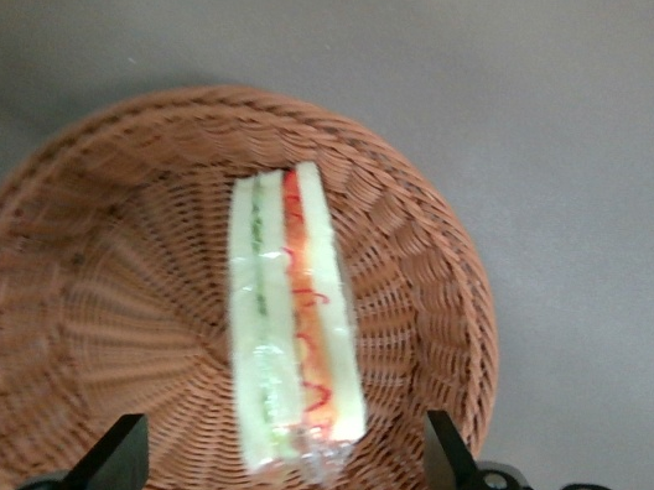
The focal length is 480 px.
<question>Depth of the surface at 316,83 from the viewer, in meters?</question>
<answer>0.29 meters</answer>
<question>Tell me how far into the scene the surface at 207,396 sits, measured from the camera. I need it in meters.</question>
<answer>0.30 meters</answer>
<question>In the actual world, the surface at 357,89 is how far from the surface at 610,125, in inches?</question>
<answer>6 inches</answer>
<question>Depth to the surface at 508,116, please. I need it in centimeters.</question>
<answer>29 centimeters</answer>
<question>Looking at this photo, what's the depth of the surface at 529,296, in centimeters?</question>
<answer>31 centimeters</answer>
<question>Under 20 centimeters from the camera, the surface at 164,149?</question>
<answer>No</answer>
